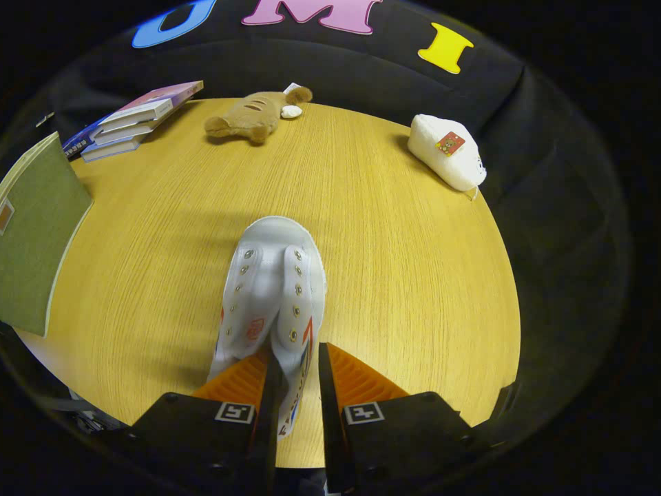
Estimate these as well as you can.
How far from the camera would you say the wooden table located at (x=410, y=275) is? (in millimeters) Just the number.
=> 254
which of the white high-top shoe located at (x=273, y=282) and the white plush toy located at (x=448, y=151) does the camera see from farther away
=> white plush toy
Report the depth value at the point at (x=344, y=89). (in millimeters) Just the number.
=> 495
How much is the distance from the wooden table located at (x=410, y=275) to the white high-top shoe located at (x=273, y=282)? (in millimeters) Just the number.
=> 171
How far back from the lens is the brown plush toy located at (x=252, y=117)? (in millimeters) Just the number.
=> 294
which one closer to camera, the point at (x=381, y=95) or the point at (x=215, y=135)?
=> point at (x=215, y=135)
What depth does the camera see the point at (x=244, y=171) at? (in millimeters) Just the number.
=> 288
